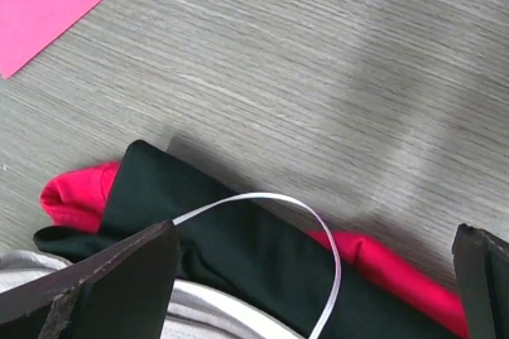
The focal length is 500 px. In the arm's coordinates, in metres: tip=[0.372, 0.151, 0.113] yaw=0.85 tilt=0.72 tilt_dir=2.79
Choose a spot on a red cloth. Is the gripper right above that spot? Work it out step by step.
Red cloth: pixel (75, 195)
Spot straight below the gripper: (381, 177)
Gap right in the image: about -0.179 m
Gap up in the image: about -0.021 m
Image right, in the arm's axes = (cos(yaw), sin(yaw)) = (cos(0.85), sin(0.85)) = (0.660, 0.751)
Image up, in the arm's axes = (-sin(yaw), cos(yaw)) = (-0.751, 0.660)
Move = gap right * image right + gap up * image up = -0.179 * (0.660, 0.751) + (-0.021) * (-0.751, 0.660) = (-0.102, -0.148) m
New position = tip + move = (0.372, 0.151) + (-0.102, -0.148) = (0.270, 0.003) m
Distance to move = sqrt((-0.102)^2 + (-0.148)^2) = 0.180 m
Lined up (within 0.02 m)? 0.180 >= 0.02, so no
